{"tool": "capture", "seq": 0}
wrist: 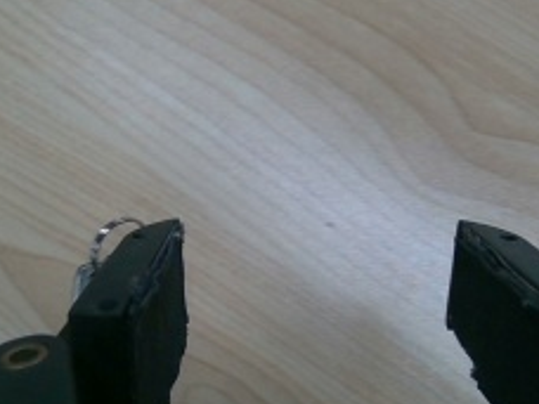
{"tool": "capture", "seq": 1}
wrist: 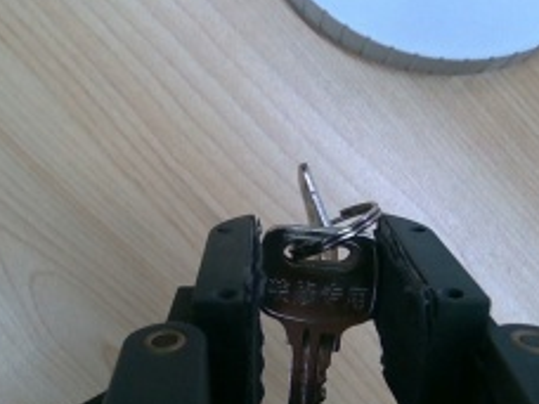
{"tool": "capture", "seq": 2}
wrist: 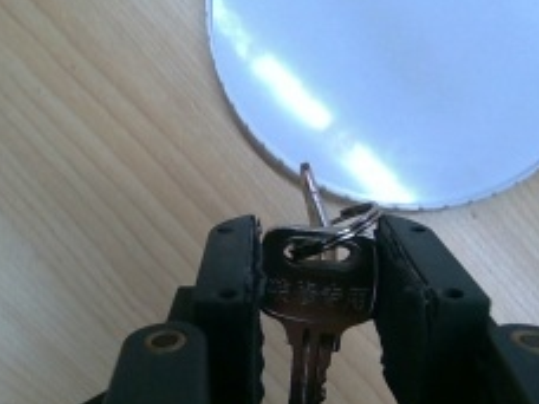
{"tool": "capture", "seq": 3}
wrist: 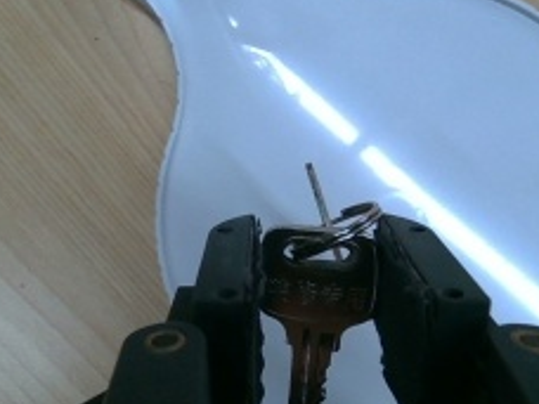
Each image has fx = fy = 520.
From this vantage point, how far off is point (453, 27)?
18.4 cm
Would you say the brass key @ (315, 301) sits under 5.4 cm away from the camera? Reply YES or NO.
NO
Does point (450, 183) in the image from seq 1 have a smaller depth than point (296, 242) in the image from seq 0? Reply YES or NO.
NO
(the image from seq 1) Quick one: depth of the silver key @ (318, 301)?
9.8 cm
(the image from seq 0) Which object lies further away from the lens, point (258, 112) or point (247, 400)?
point (258, 112)
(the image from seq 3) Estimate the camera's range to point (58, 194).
20.4 cm
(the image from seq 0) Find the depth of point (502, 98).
17.1 cm
